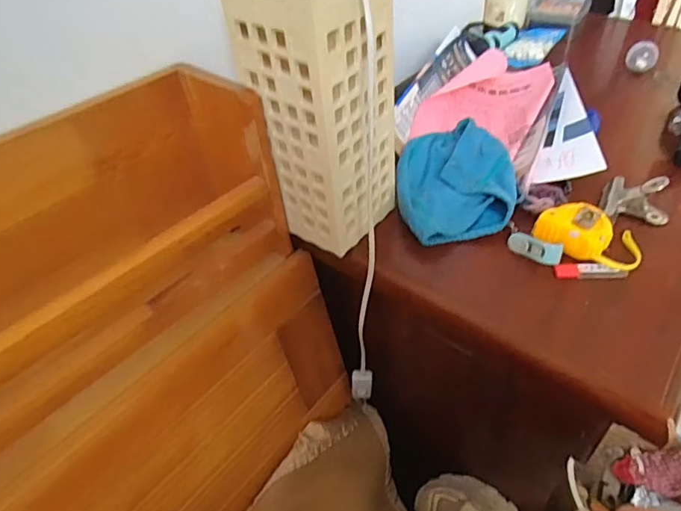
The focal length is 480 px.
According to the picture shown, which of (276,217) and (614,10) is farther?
(614,10)

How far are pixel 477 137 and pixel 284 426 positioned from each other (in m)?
0.412

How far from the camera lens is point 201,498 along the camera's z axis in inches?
20.48

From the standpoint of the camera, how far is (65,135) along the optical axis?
399 millimetres

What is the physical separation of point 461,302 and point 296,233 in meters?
0.190

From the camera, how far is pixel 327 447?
0.609 meters

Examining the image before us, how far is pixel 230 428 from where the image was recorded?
0.521 m

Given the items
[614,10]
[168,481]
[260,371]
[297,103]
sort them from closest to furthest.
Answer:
[297,103] < [168,481] < [260,371] < [614,10]

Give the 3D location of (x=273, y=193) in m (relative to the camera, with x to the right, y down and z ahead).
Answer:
(-0.067, -0.063, 0.485)

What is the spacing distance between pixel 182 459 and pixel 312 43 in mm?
402

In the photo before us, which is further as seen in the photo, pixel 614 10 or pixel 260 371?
pixel 614 10

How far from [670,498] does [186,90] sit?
0.961 m

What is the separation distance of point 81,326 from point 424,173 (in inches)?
14.83

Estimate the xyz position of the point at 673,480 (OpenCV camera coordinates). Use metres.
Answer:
(0.565, 0.381, 0.793)

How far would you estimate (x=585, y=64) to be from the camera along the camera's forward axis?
0.987 meters

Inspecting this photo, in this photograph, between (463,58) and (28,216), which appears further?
(463,58)

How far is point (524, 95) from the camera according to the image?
67.2 cm

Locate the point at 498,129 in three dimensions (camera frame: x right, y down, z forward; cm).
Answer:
(21.0, -16.8, 62.3)

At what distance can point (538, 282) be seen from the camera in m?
0.461

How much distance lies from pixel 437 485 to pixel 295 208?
1.482 ft

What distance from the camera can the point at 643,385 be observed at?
0.374 m

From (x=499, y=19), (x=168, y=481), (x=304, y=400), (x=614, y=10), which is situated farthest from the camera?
(x=614, y=10)

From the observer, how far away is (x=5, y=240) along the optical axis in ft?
1.379
